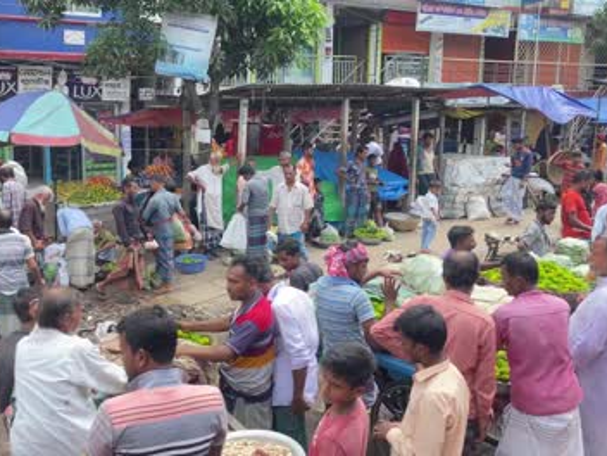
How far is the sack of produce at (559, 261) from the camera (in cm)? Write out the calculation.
Opposite edges: (540, 257), (575, 266)
True size ≈ 35.7 cm
Apparent size = √((575 - 540)² + (266 - 257)²) = 36 px
Focal length ≈ 690 px
Distance from the camera = focal length · true size / apparent size = 690 · 35.7 / 36 = 684.3 cm
